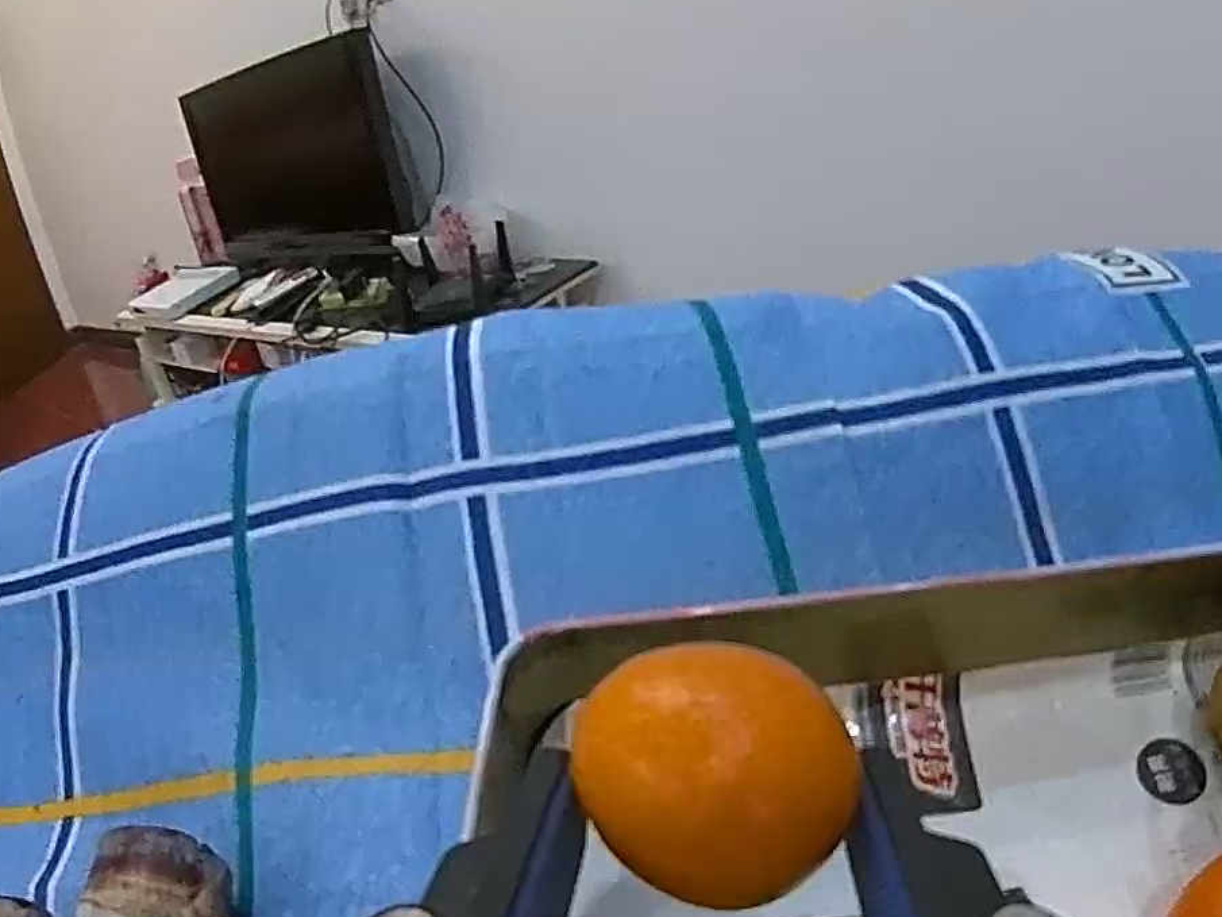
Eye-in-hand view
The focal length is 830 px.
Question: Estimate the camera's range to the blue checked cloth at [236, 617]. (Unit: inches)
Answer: Along the camera's viewing axis, the blue checked cloth at [236, 617] is 8.5 inches out.

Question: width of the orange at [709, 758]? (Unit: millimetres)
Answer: The real-world width of the orange at [709, 758] is close to 37 millimetres.

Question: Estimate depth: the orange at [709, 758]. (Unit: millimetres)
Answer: Seen from the camera, the orange at [709, 758] lies at a depth of 99 millimetres.

